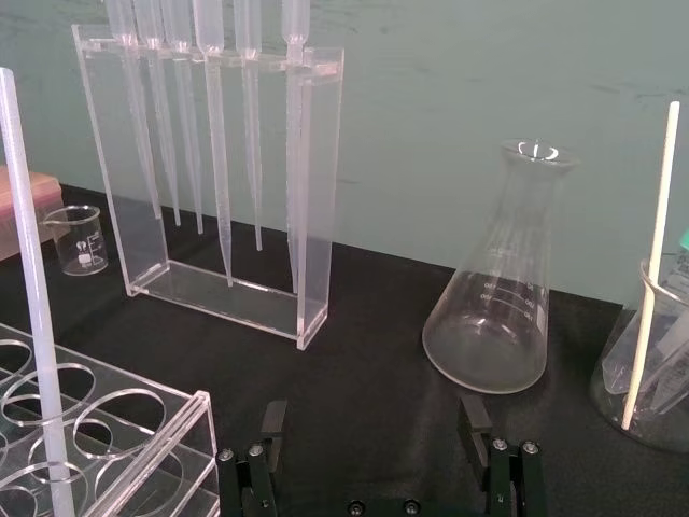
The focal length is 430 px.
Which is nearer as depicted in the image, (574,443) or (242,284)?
(574,443)

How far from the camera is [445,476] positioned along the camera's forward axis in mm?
220

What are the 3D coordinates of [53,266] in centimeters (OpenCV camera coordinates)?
(-25.6, 0.1, 36.4)

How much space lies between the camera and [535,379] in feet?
0.907

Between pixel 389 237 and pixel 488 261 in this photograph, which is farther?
pixel 389 237

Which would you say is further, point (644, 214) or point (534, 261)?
point (644, 214)

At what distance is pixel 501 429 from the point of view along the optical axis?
9.78 inches

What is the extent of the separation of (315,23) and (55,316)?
1.648 ft

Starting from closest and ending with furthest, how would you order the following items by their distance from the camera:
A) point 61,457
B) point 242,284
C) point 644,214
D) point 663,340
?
point 61,457
point 663,340
point 242,284
point 644,214

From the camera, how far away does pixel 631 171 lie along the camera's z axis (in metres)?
0.550

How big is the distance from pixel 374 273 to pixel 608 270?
42.6 centimetres

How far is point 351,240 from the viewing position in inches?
29.03

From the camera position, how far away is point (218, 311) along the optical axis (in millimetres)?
319

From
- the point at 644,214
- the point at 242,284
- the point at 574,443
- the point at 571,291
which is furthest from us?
the point at 571,291

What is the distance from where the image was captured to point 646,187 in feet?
1.814

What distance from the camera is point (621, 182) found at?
1.837 feet

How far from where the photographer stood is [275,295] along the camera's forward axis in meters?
0.341

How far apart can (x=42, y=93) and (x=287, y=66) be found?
835mm

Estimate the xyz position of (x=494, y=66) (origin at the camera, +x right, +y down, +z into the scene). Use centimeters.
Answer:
(18.9, -25.8, 54.6)

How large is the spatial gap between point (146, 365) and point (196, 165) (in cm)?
13.4

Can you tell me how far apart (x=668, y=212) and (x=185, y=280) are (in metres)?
0.606

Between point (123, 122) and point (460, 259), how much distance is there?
1.733 ft

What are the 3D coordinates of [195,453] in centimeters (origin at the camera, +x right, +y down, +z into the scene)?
(-6.2, 7.7, 17.2)
